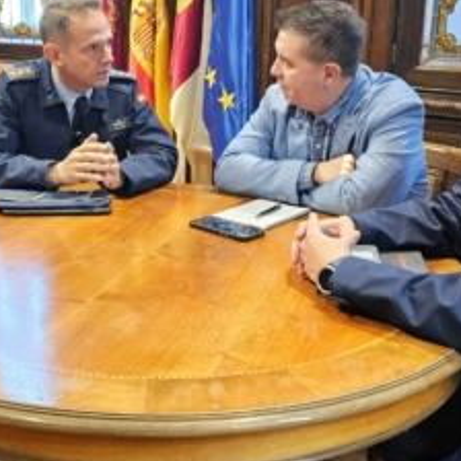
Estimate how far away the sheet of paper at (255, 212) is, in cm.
158.6
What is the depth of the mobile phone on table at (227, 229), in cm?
146.3
